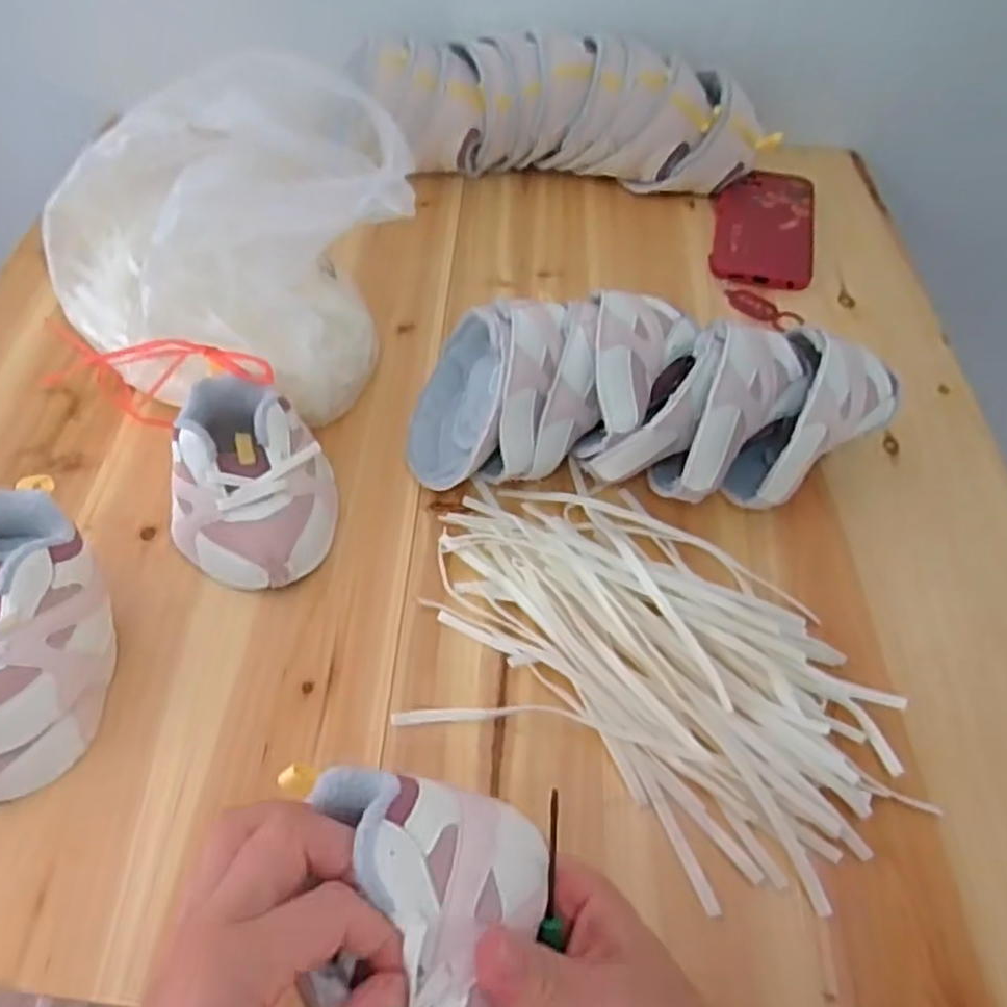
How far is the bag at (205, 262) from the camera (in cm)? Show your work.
Edge pixels: (40, 224), (377, 344)
Actual size across the view: about 25.6 cm
Size in the image = sqrt((377 - 40)^2 + (344 - 224)^2) = 358 px
Focal length: about 790 px
Distance from the camera = focal length * actual size / size in the image = 790 * 25.6 / 358 = 56.5 cm
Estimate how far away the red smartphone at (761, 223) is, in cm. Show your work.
Edge pixels: (761, 171), (761, 286)
Actual size across the view: about 10.1 cm
Size in the image = 286 - 171 = 115 px
Distance from the camera = focal length * actual size / size in the image = 790 * 10.1 / 115 = 69.4 cm
